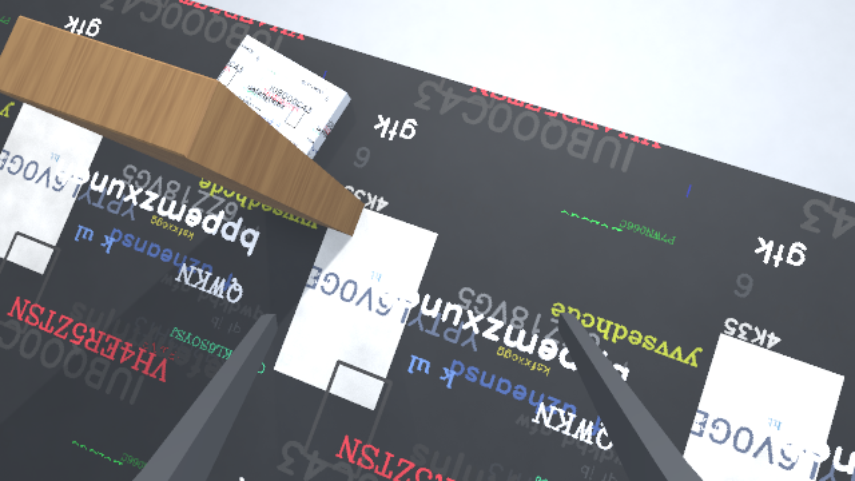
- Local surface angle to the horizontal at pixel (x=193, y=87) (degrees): 0
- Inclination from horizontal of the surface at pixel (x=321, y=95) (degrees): 0
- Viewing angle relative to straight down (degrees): 8
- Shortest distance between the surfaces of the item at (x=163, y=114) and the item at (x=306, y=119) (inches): 0.8
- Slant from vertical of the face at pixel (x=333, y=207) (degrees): 0
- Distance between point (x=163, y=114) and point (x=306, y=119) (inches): 9.6
